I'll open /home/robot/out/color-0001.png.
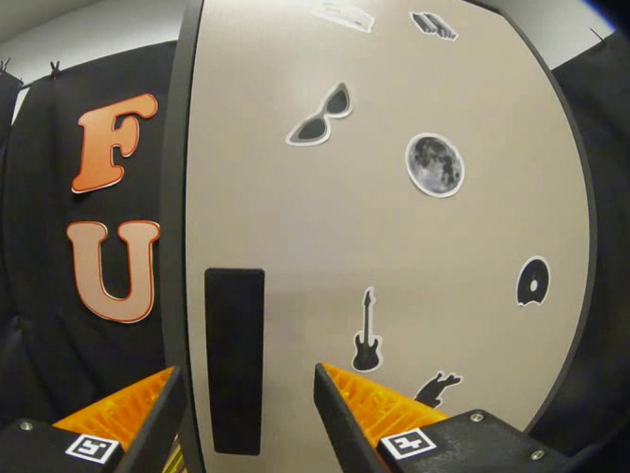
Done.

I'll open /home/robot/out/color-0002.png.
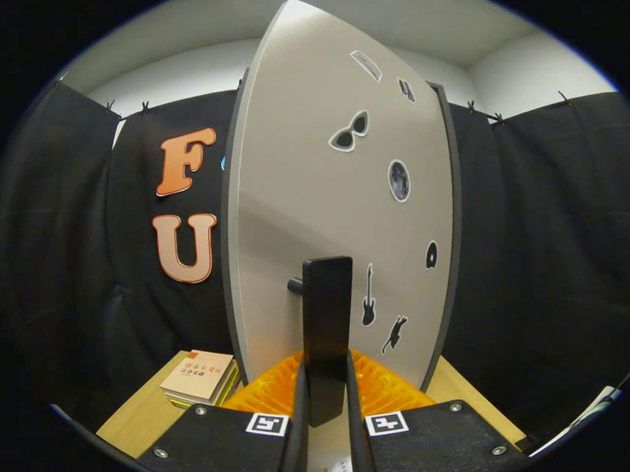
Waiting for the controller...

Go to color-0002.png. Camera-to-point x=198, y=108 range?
27.9 inches
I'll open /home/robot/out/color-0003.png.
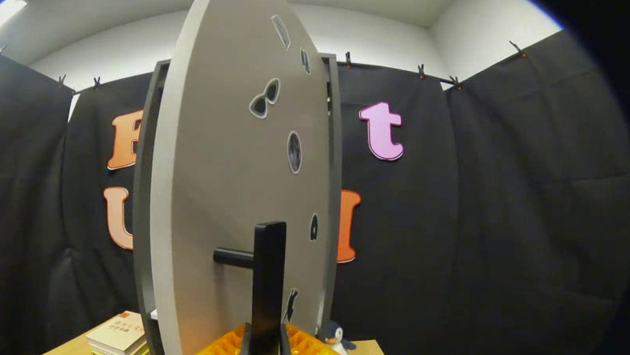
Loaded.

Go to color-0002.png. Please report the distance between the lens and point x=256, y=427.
2.2 inches
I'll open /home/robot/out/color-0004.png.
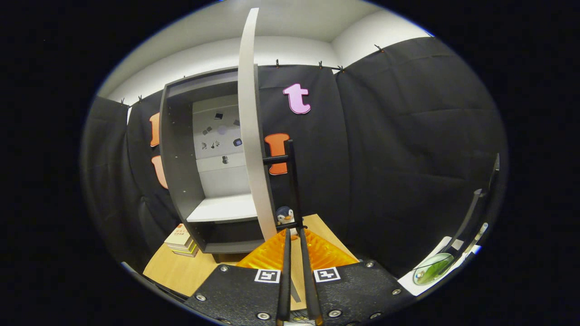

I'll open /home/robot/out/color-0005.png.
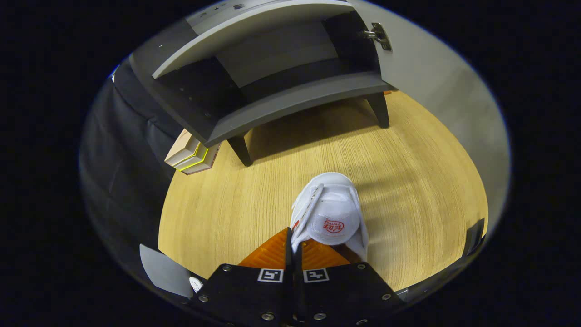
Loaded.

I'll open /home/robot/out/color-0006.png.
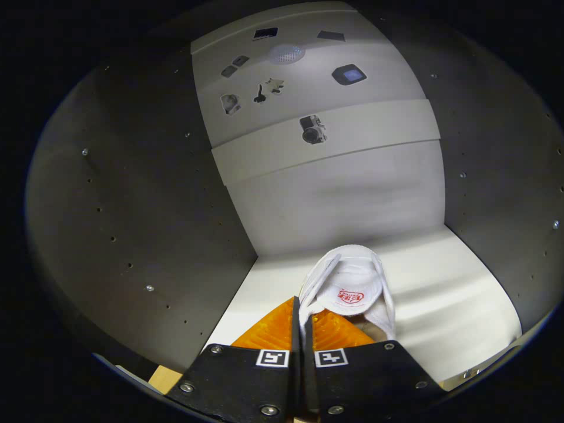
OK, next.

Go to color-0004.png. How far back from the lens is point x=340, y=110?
38.1 inches
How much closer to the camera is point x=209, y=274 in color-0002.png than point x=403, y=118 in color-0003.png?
12.6 inches
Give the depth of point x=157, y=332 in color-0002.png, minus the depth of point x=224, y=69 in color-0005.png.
14.5 inches
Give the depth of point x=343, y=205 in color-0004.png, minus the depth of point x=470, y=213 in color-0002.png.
11.1 inches
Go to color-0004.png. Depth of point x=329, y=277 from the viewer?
2.4 inches
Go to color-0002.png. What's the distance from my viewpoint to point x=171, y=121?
27.9 inches
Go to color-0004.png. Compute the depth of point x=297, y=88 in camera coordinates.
35.2 inches
